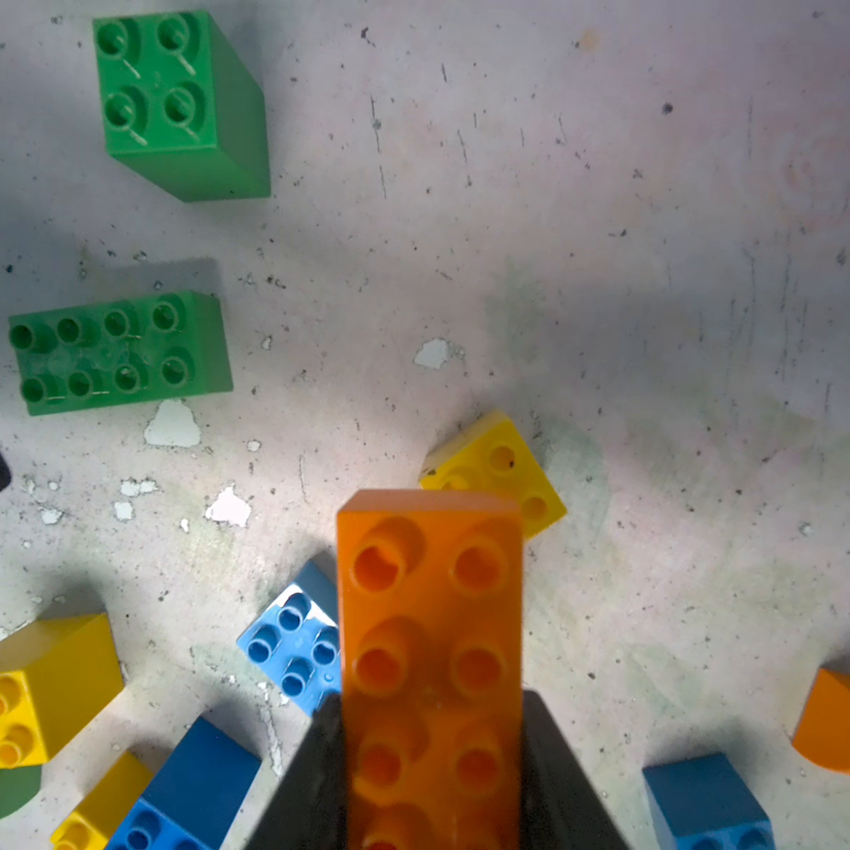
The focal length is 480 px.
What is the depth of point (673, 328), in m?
0.168
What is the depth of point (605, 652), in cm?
18.3
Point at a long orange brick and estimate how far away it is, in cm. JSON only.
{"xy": [429, 588], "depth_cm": 7.7}
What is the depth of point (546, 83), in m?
0.161
